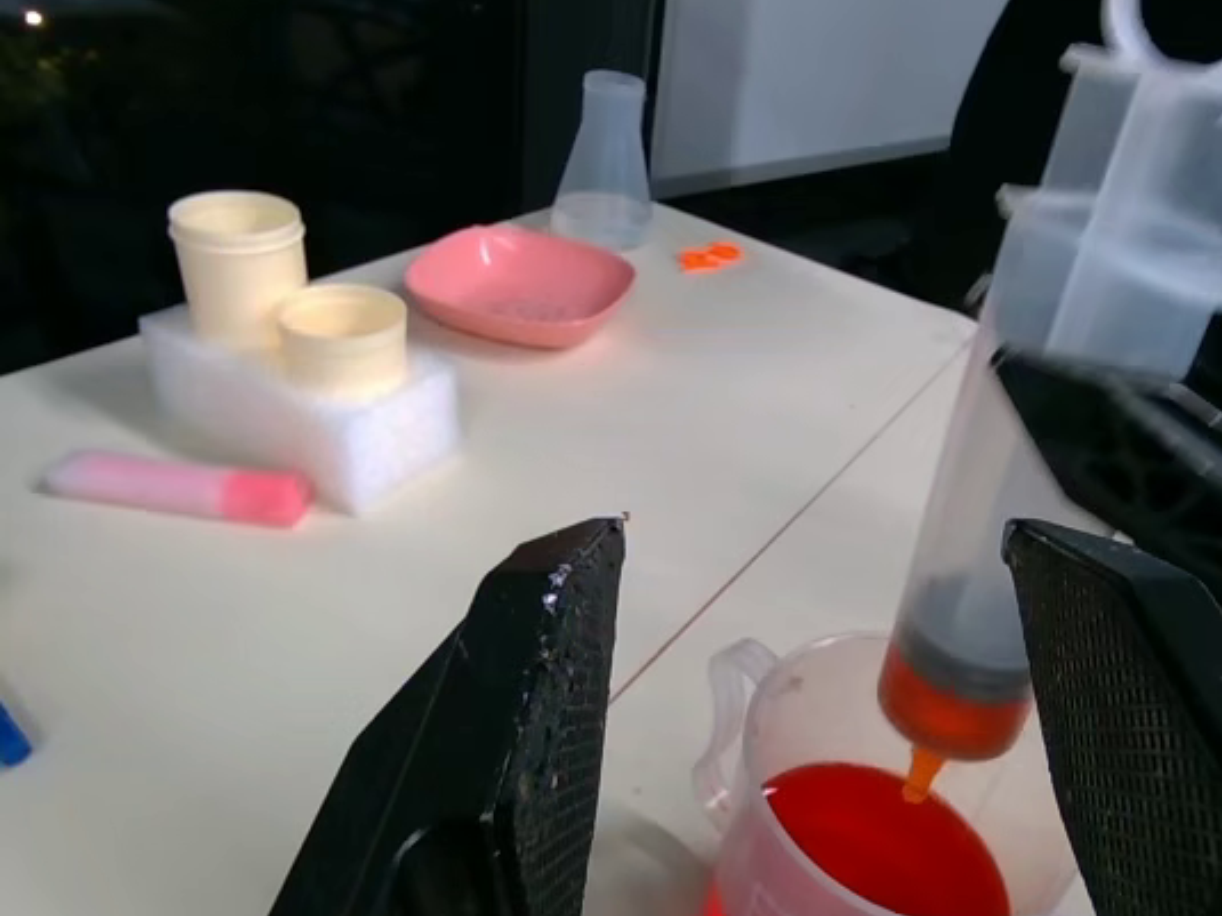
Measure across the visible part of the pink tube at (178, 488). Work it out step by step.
Actual span: about 12.4 cm
Edge pixels: (43, 473), (311, 504)
Apparent span = sqrt((311 - 43)^2 + (504 - 473)^2) = 270 px
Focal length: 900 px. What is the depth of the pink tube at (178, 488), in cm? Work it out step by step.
Depth = focal length * actual span / apparent span = 900 * 12.4 / 270 = 41.3 cm
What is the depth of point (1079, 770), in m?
0.082
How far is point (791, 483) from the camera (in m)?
0.518
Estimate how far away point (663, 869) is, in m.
0.311
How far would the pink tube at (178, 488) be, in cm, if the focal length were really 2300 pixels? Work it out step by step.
Depth = focal length * actual span / apparent span = 2300 * 12.4 / 270 = 105.6 cm
